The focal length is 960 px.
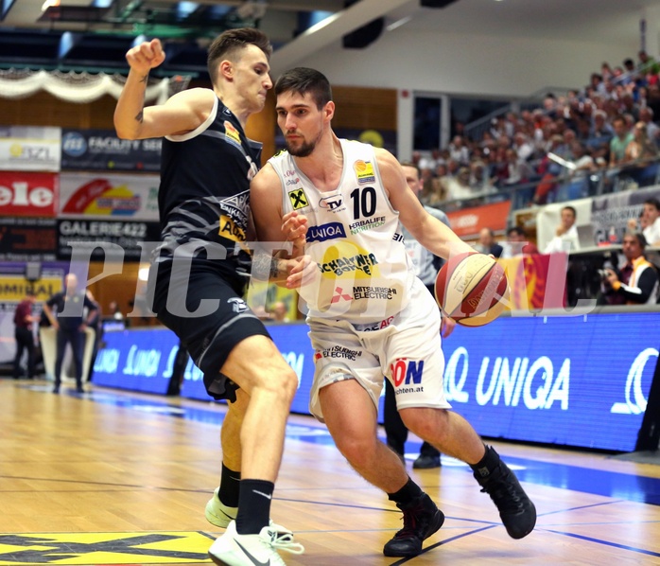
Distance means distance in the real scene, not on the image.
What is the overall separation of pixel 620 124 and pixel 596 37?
42.5 ft

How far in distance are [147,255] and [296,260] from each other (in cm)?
2419

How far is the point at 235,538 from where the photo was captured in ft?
10.8

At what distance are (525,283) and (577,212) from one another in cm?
285

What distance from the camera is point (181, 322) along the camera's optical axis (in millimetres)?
3795

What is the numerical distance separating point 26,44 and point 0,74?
111 inches

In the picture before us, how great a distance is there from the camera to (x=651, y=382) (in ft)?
24.9

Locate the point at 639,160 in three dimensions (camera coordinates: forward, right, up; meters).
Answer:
(14.08, 4.55, 1.80)

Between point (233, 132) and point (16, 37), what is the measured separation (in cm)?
2467

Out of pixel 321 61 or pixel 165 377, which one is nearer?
pixel 165 377

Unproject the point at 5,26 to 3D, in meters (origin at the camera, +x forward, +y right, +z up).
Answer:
(24.98, -8.46, 6.66)

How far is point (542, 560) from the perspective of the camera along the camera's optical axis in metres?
4.04

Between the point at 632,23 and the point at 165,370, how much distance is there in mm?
17337

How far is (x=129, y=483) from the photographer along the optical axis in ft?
20.7

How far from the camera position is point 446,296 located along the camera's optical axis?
181 inches

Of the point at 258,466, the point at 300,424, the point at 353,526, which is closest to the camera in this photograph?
the point at 258,466

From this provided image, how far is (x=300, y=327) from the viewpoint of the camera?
12953 millimetres

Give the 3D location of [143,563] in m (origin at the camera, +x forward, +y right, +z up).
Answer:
(3.72, -0.73, -1.09)

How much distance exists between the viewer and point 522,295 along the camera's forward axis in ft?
40.3

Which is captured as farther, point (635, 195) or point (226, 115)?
point (635, 195)

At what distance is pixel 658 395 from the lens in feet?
24.9

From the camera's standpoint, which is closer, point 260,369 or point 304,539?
point 260,369

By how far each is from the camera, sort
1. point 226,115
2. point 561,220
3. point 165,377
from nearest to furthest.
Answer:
point 226,115 → point 561,220 → point 165,377
